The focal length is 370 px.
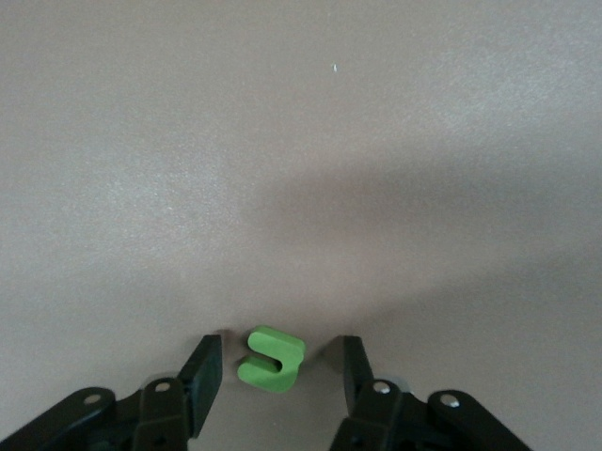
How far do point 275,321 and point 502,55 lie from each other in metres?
0.143

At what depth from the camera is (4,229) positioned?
0.524ft

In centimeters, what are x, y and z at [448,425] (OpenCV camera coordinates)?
(3.9, 5.3, 9.8)

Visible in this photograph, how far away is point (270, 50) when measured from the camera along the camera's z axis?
147 millimetres

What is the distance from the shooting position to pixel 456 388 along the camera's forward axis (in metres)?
0.157

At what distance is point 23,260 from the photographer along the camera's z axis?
0.161 meters

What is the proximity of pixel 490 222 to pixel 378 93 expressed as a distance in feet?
0.230

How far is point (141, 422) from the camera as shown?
91 millimetres

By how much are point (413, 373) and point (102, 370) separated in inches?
5.47

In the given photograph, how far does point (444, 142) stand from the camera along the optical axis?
0.148m

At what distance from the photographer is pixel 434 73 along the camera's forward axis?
145 mm

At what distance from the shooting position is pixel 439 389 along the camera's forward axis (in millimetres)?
158

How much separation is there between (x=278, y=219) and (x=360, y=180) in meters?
0.038

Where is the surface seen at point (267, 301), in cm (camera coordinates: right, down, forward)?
(-1.6, 3.1, 15.7)

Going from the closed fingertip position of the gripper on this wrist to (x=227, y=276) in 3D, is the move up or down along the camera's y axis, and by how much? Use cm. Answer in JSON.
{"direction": "up", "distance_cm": 4.2}

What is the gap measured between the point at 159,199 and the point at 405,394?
0.401 feet

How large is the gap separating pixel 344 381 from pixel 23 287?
5.79 inches

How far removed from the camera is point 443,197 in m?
0.150

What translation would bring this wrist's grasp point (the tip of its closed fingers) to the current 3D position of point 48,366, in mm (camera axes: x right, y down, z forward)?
(-106, 1, 1)

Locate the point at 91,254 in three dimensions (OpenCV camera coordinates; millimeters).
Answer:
(-93, 11, 159)

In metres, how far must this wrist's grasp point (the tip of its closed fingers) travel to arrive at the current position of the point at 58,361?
0.101

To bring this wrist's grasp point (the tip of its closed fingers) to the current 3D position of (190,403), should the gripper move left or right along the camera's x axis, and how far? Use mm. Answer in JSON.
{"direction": "left", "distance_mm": 28}
